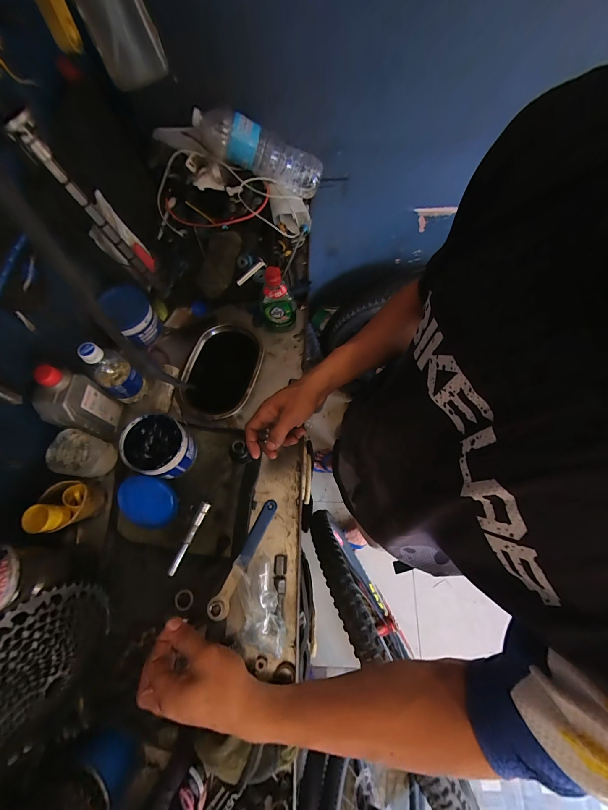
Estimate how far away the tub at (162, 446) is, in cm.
53.9
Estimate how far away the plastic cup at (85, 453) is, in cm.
52.9
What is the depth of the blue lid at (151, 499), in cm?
52.1
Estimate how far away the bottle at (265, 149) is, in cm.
72.9
